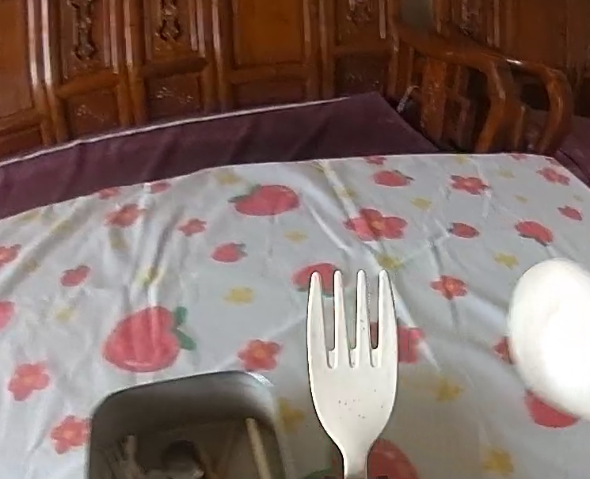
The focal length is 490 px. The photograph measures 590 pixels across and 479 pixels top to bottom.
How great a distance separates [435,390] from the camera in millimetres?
348

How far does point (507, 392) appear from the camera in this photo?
0.34 metres

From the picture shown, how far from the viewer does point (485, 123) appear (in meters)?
0.90

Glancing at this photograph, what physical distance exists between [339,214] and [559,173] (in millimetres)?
394

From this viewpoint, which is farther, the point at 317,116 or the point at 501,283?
the point at 317,116

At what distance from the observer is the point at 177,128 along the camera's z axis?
112.4 centimetres

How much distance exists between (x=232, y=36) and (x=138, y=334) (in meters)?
0.98

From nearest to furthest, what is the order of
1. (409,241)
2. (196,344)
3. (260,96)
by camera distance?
(196,344), (409,241), (260,96)

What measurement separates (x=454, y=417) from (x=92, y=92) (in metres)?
1.18

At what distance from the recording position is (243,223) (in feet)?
1.81

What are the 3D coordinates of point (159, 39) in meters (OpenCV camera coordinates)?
(-0.348, -0.525, 1.146)

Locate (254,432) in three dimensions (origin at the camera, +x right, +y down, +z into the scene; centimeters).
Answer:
(-3.0, 13.1, 31.6)

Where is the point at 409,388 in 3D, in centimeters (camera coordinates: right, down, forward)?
(8.7, 11.2, 35.1)

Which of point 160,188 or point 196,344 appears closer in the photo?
point 196,344

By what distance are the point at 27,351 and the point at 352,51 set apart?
1.09 metres

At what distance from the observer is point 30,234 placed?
0.57 m

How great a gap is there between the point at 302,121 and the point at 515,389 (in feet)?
2.88

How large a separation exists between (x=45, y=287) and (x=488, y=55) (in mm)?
773

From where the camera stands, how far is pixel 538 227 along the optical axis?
1.805 feet

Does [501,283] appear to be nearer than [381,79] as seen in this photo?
Yes

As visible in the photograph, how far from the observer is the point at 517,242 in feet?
1.71

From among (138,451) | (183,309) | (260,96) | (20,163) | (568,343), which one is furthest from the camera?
(260,96)

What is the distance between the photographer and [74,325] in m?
0.42
